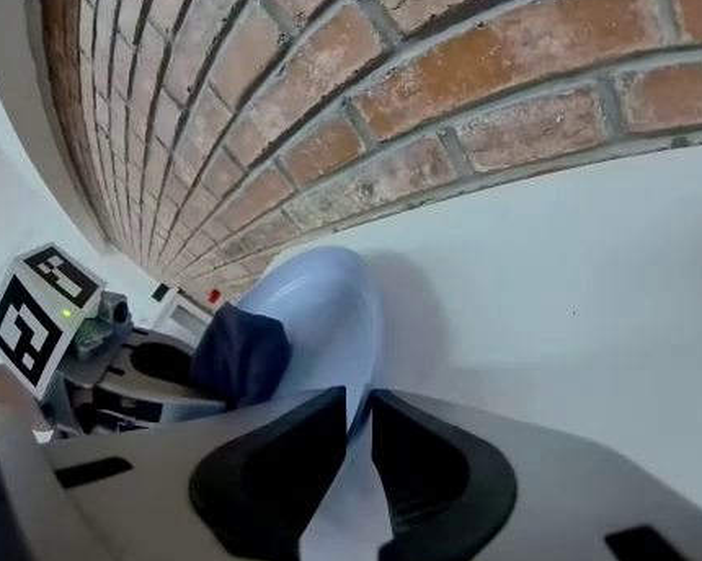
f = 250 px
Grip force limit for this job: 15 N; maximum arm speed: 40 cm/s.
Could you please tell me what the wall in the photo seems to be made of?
Reddish bricks with grey mortar
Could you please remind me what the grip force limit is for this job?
The grip force limit for this job is 15 N.
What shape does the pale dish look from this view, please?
Oval, with a rounded edge
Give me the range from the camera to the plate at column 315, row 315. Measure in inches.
about 8.1in
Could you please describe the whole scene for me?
A gripper with black fingertips holds the edge of a pale plate above or against a white surface, beside a brick wall. To the left, another gripper-like device with black-and-white square markers is near a dark blue cloth.
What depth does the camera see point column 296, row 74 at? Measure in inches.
about 6.7in
